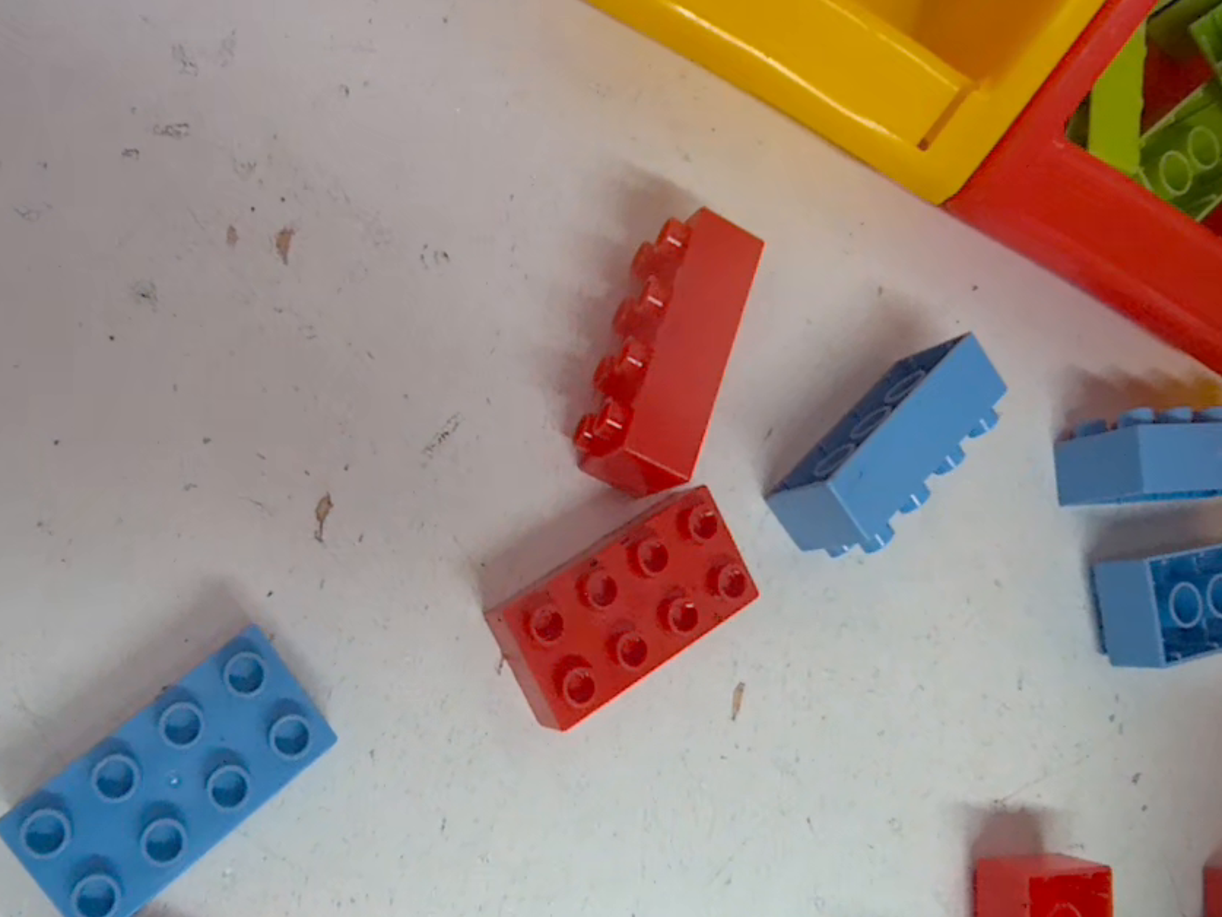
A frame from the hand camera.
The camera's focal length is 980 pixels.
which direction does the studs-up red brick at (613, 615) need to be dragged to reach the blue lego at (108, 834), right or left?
left
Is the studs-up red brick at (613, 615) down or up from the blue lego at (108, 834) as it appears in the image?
up
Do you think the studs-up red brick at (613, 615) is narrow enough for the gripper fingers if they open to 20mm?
no
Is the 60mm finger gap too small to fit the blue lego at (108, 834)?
no
